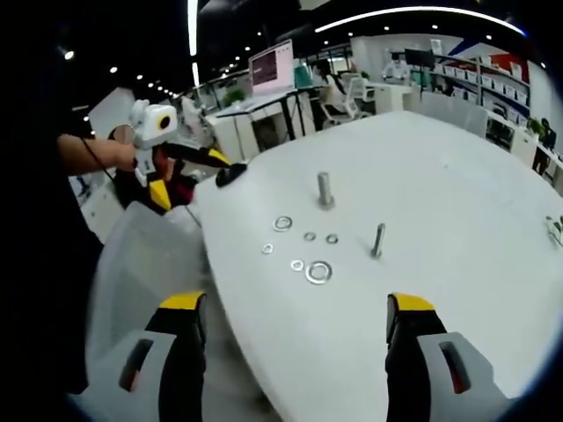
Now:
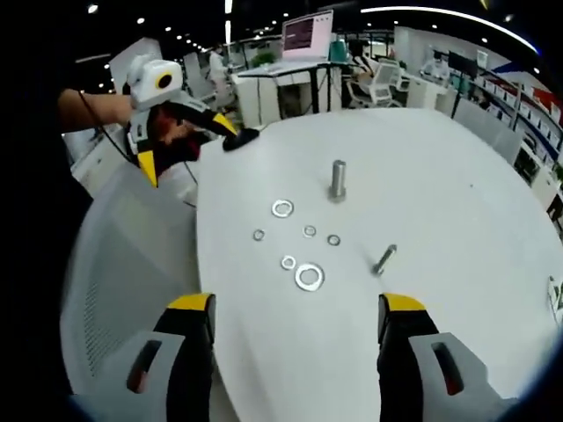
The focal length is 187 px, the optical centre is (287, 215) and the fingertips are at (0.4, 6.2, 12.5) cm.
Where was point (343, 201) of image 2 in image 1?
[333, 207]
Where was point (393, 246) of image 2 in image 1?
[382, 225]
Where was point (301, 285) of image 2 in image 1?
[313, 280]
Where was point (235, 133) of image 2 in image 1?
[229, 164]
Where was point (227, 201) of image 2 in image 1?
[231, 228]
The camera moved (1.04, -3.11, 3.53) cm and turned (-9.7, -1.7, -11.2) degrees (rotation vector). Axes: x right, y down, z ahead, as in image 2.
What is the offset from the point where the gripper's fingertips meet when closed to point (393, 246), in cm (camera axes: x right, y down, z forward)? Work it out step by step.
Same point in image 1: (382, 225)
Lens distortion: significant, but it mostly cancels in the depth
Without the rotation = (382, 225) rotated by (9.7, 1.7, 11.2) degrees = (388, 212)
Disparity in y = 212 - 246 = -34 px
Pixels from centre = 212 - 215 = -3 px
Depth = (focal length * move down - pixels from centre * move ahead) / disparity = (187 * (-3.11) - (-3) * 3.53) / (-34) = (-581.57 - (-10.59)) / (-34) = -570.98 / (-34) = 16.8 cm
Right of the camera ~ 10.8 cm
Down from the camera ~ 3.2 cm
From the fingertips = (right, down, depth) - fingertips = (10.8, 3.2, 16.8) - (0.4, 6.2, 12.5) = (10.4, -3.0, 4.3) cm
Between the fingers? no
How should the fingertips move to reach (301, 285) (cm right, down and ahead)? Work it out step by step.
Same point in image 1: (313, 280)
Lens distortion: small
Without the rotation = (313, 280) rotated by (9.7, 1.7, 11.2) degrees = (308, 251)
Disparity in y = 251 - 285 = -34 px
Pixels from centre = 251 - 215 = 36 px
Depth = (focal length * move down - pixels from centre * move ahead) / disparity = (187 * (-3.11) - 36 * 3.53) / (-34) = (-581.57 - 127.08) / (-34) = -708.65 / (-34) = 20.8 cm
Right of the camera ~ 1.6 cm
Down from the camera ~ 8.2 cm
From the fingertips = (right, down, depth) - fingertips = (1.6, 8.2, 20.8) - (0.4, 6.2, 12.5) = (1.2, 2.0, 8.3) cm
Between the fingers? no
